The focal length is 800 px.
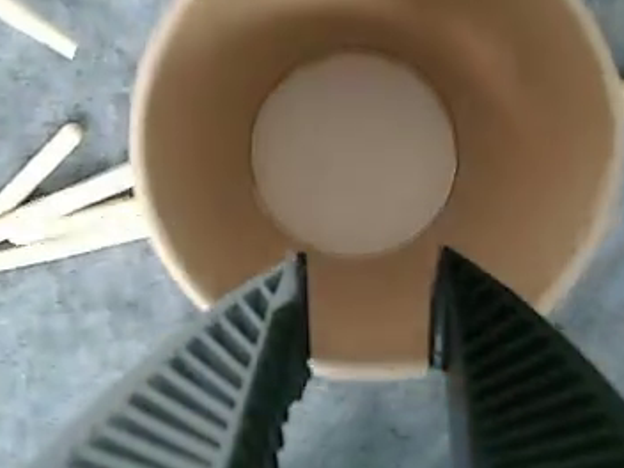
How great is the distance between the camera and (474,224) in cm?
19.6

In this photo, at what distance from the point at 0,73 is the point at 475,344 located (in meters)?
0.16

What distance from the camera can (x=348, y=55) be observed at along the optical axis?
203mm

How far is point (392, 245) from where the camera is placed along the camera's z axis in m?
0.22

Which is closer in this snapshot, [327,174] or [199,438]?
[199,438]

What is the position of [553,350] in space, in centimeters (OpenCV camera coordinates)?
(3.2, 1.5, 10.4)

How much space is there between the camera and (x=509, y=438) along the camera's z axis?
9.1cm

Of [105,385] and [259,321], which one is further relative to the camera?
[105,385]

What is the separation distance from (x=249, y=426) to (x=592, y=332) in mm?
165

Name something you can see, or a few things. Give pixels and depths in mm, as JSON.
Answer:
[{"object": "brown paper cup", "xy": [371, 126], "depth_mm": 211}]

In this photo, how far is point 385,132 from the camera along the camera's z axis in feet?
0.69

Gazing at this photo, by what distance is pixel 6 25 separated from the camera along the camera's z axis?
209 millimetres

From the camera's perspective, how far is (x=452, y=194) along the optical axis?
21.3 cm

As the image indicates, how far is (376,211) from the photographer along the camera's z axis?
8.61 inches

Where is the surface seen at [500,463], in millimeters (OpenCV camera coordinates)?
(21, 25, 88)

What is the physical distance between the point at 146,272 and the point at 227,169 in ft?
0.17

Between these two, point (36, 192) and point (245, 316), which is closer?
point (245, 316)

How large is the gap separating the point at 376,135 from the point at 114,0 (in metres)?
0.07
